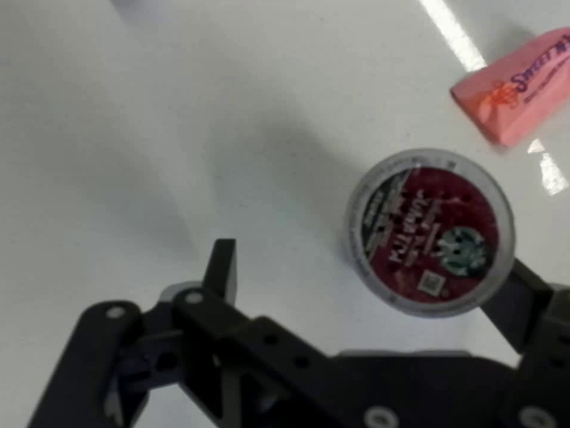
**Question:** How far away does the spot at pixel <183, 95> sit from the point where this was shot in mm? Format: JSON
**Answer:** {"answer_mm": 185}

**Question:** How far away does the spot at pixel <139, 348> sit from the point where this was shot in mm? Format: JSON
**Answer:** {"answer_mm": 106}

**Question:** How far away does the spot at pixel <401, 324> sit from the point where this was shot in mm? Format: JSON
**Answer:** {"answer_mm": 173}

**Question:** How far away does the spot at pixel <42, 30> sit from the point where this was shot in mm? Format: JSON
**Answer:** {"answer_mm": 188}

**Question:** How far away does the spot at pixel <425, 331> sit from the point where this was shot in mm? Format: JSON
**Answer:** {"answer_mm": 172}

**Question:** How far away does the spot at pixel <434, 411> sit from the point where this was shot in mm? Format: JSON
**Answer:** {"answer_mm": 83}

